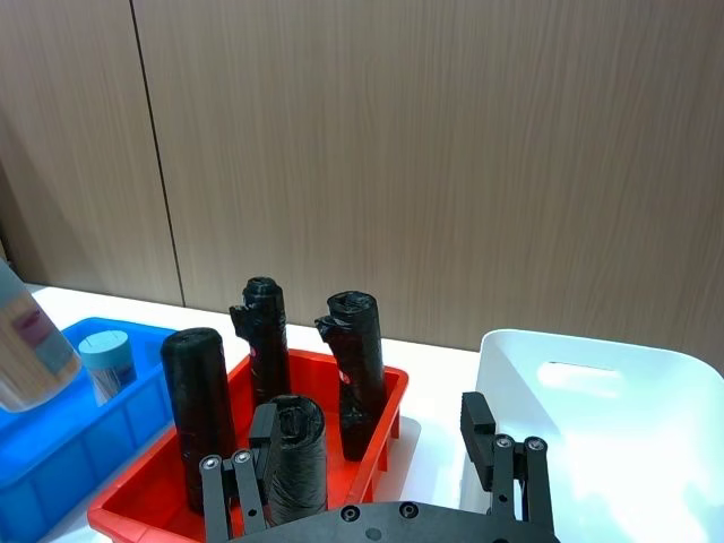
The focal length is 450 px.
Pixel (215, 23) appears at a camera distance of fifty-seven centimetres.
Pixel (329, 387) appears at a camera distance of forty-nine centimetres.
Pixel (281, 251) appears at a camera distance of sixty-six centimetres.
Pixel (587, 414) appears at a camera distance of forty-four centimetres.
